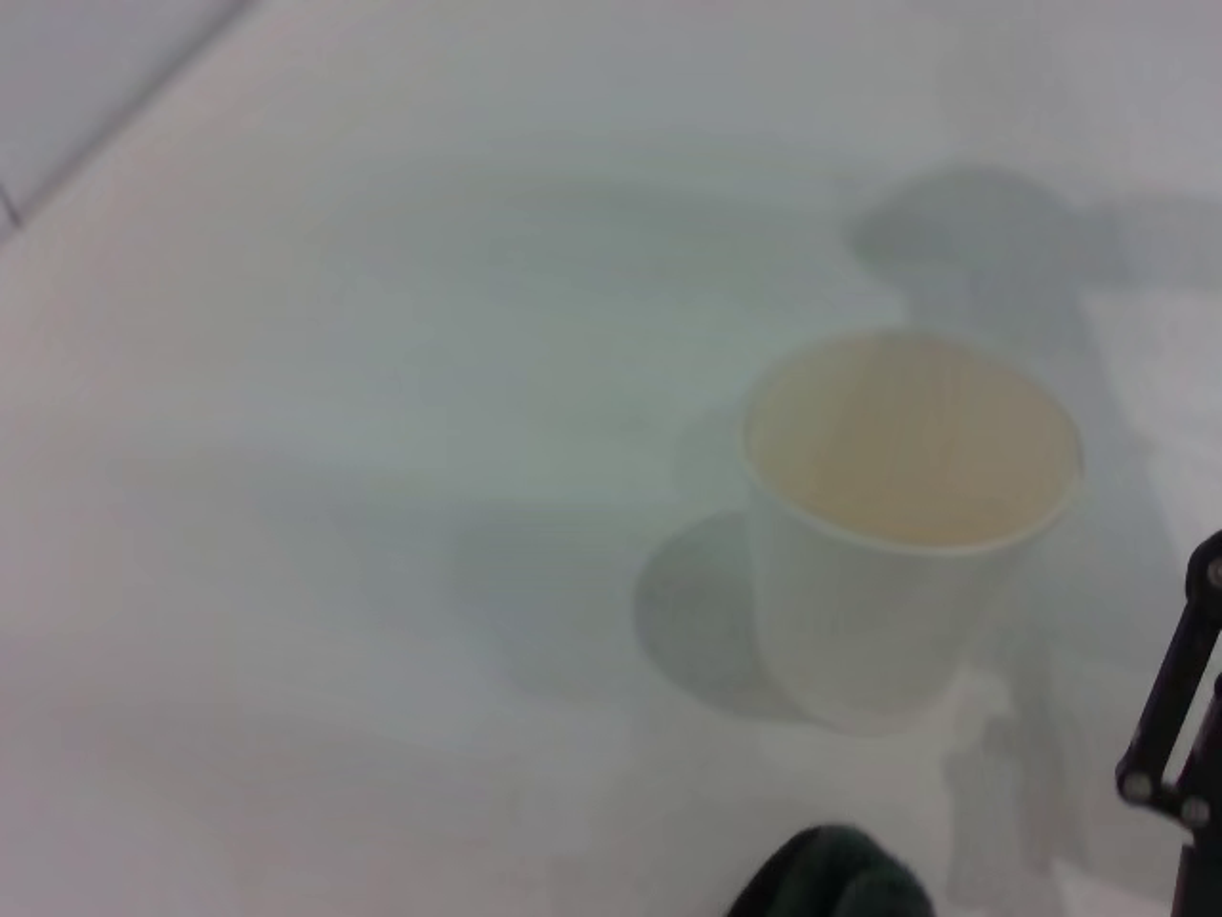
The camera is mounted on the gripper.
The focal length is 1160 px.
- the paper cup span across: 0.067 m
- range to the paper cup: 0.285 m
